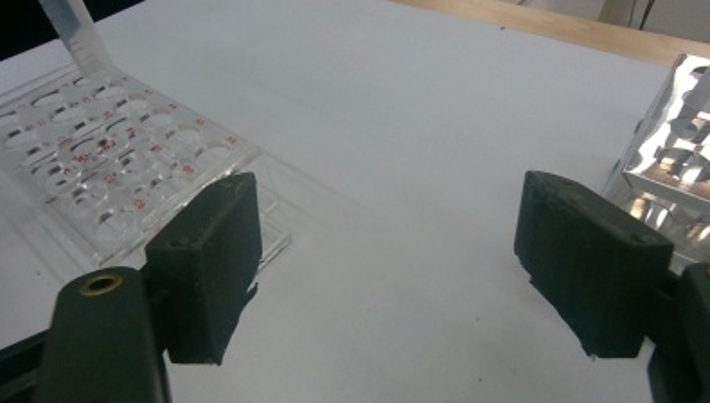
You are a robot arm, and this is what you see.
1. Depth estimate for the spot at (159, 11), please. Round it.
Depth: 18 in.
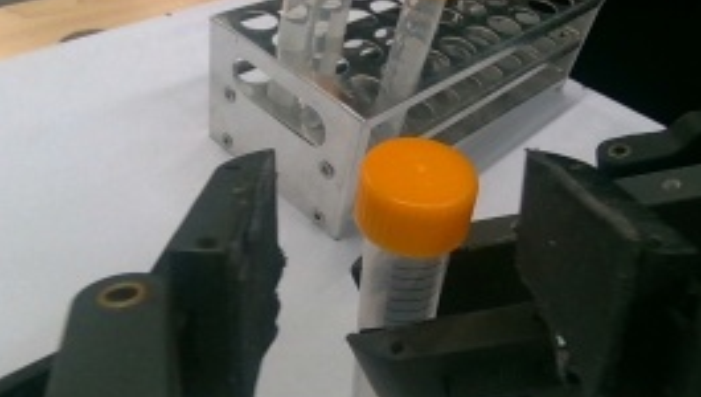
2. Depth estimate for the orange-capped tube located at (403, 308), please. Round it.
Depth: 5 in.
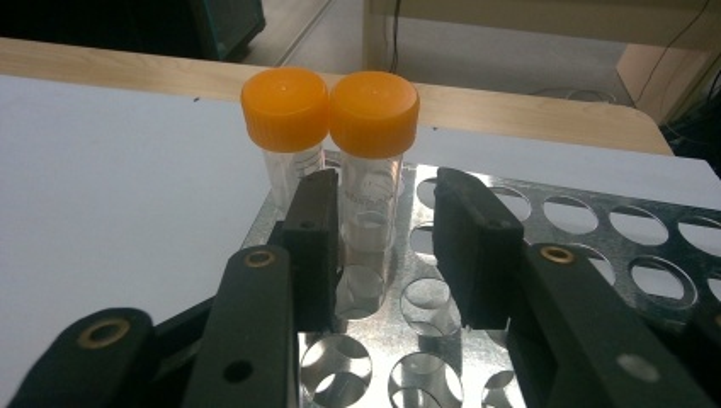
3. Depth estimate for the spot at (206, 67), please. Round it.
Depth: 16 in.
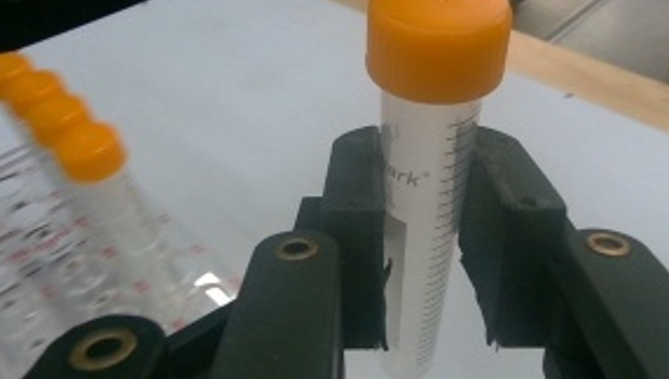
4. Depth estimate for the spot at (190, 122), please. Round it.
Depth: 15 in.
